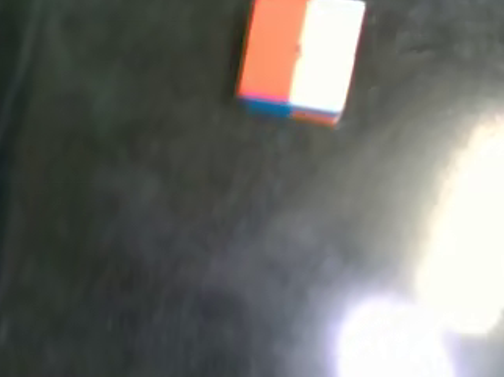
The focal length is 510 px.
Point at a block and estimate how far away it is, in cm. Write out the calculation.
Location: (304, 32)
Edge pixels: (244, 44), (352, 64)
Apparent span = √((352 - 244)² + (64 - 44)²) = 110 px
Real span ≈ 5.7 cm
Depth = focal length · real span / apparent span = 510 · 5.7 / 110 = 26.4 cm
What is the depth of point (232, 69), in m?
0.297
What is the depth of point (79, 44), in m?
0.315
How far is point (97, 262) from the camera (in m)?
0.326
